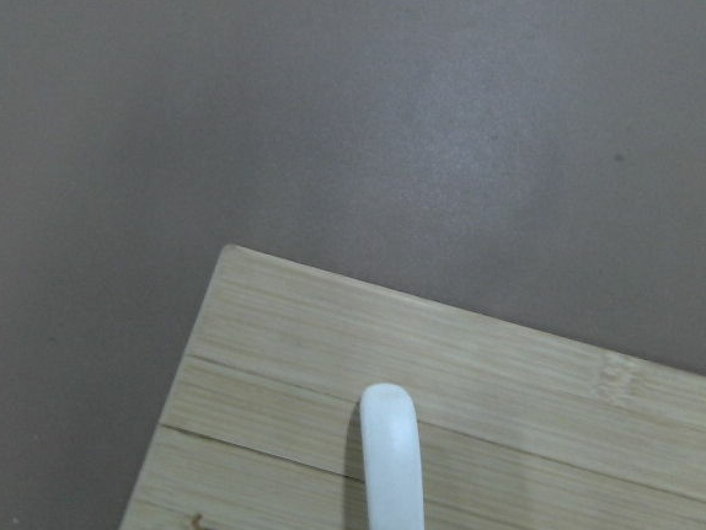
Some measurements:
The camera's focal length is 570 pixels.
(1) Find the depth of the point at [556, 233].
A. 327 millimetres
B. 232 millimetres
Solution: B.
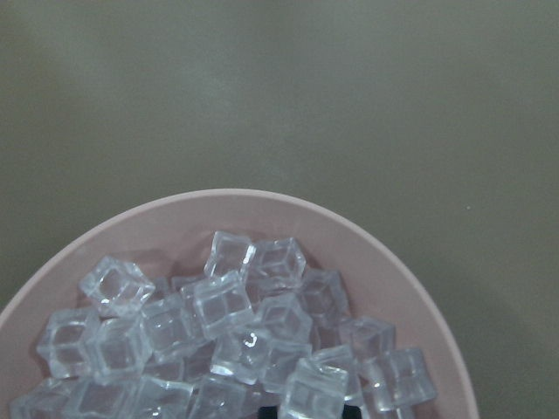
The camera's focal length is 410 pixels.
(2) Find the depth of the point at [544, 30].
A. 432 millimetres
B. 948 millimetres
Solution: A.
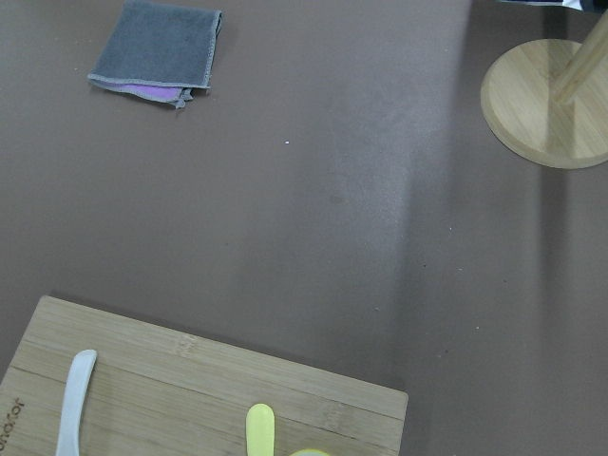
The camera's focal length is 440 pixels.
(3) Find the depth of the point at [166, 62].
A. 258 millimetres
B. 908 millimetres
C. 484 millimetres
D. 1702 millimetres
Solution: C.
